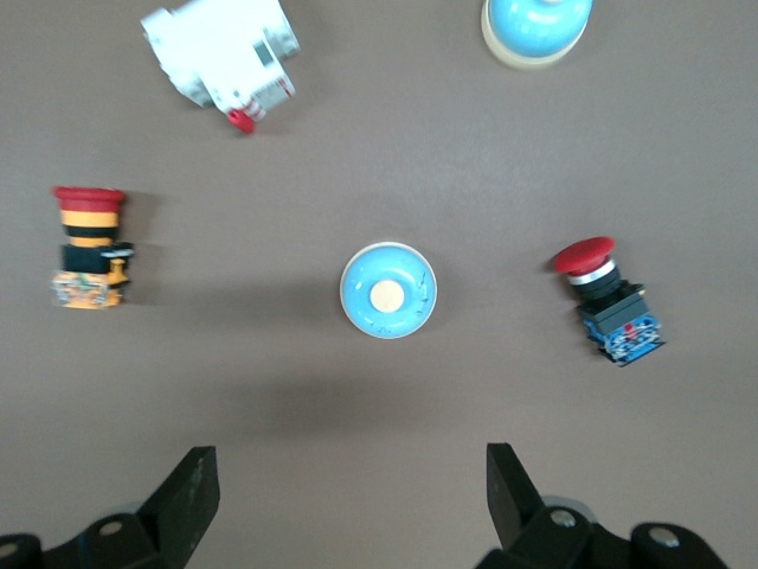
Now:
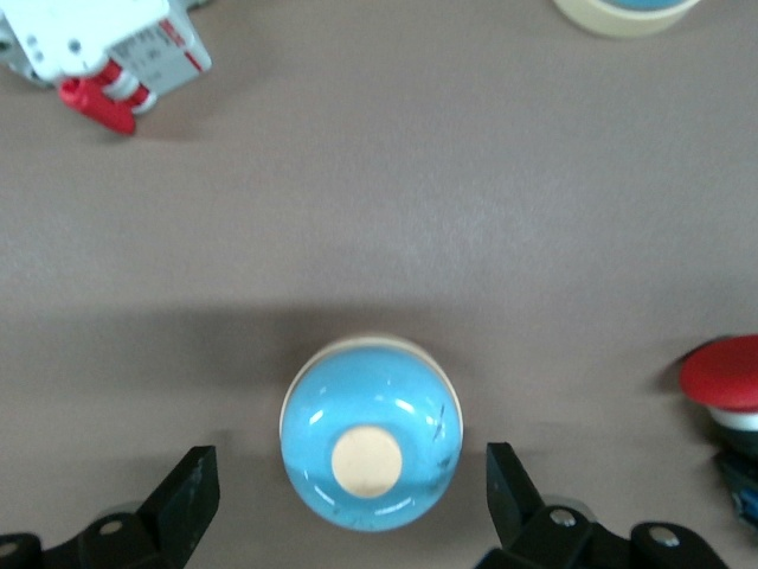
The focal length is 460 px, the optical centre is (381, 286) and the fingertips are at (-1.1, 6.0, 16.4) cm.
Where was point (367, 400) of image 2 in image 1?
[386, 269]
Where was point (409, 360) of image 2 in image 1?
[407, 253]
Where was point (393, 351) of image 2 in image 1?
[399, 248]
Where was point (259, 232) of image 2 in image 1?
[325, 186]
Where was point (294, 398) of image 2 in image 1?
[348, 275]
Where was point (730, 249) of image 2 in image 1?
[588, 191]
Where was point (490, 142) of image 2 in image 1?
[453, 132]
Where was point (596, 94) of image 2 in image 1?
[513, 103]
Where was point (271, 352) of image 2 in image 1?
[333, 253]
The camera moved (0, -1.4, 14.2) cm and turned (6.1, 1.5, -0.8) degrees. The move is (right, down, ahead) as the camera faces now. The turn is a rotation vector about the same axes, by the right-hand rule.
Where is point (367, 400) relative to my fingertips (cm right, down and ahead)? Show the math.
Same point in image 1: (386, 269)
Lens distortion: small
Corrected for the turn = (386, 269) rotated by (-6.1, -1.5, 0.8) degrees = (374, 318)
Disparity in y = 318 - 400 = -82 px
Pixels from centre = 318 - 286 = 32 px
Depth = (focal length · move down - pixels from centre · move ahead) / disparity = (460 · (-1.4) - 32 · 14.2) / (-82) = (-644 - 454.4) / (-82) = -1098.4 / (-82) = 13.4 cm
Right of the camera = (x - centre x) · depth / focal length = (367 - 381) · 13.4 / 460 = -0.4 cm
Down from the camera = (y - centre y) · depth / focal length = (400 - 286) · 13.4 / 460 = 3.3 cm
From the fingertips = (right, down, depth) - fingertips = (-0.4, 3.3, 13.4) - (-1.1, 6.0, 16.4) = (0.7, -2.7, -3.0) cm
If I closed now, would that point be between the fingertips? no
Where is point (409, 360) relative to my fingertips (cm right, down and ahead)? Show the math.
Same point in image 1: (407, 253)
Lens distortion: small
Corrected for the turn = (407, 253) rotated by (-6.1, -1.5, 0.8) degrees = (395, 302)
Disparity in y = 302 - 360 = -58 px
Pixels from centre = 302 - 286 = 16 px
Depth = (focal length · move down - pixels from centre · move ahead) / disparity = (460 · (-1.4) - 16 · 14.2) / (-58) = (-644 - 227.2) / (-58) = -871.2 / (-58) = 15.0 cm
Right of the camera = (x - centre x) · depth / focal length = (409 - 381) · 15.0 / 460 = 0.9 cm
Down from the camera = (y - centre y) · depth / focal length = (360 - 286) · 15.0 / 460 = 2.4 cm
From the fingertips = (right, down, depth) - fingertips = (0.9, 2.4, 15.0) - (-1.1, 6.0, 16.4) = (2.0, -3.6, -1.4) cm
If I closed now, would that point be between the fingertips? no
